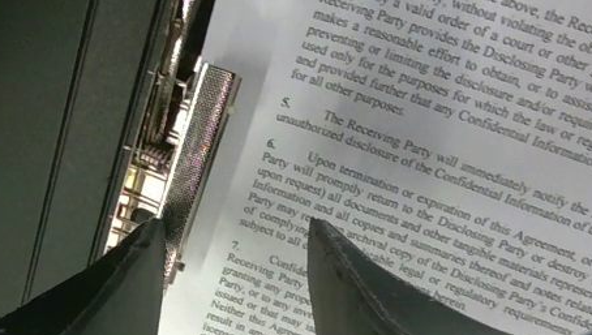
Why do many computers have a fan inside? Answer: The fan moves air to carry heat away from parts such as the processor.
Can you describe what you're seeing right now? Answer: A page of numbered legal paragraphs about confidential information lies beside a shiny metal clip mechanism on a dark surface, with two dark gripper fingers at the bottom.
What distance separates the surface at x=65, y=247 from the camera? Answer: 186 mm.
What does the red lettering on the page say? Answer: The lettering is black, not red.
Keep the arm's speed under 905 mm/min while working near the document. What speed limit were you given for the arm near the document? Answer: 905 mm/min
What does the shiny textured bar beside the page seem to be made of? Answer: Metal
